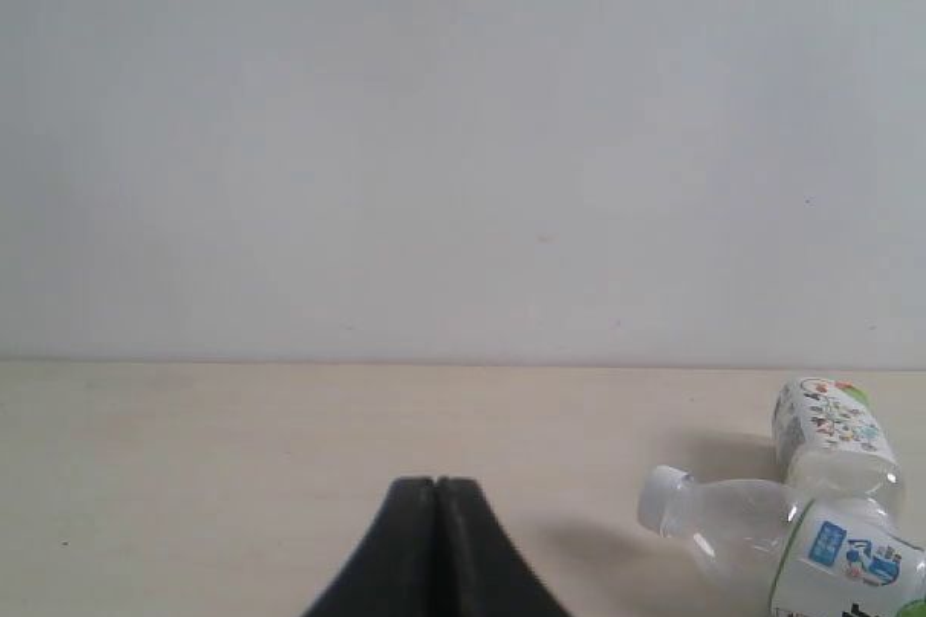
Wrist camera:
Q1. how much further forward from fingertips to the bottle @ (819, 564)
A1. about 19.2 centimeters

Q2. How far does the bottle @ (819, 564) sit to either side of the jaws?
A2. 17.7 centimeters to the right

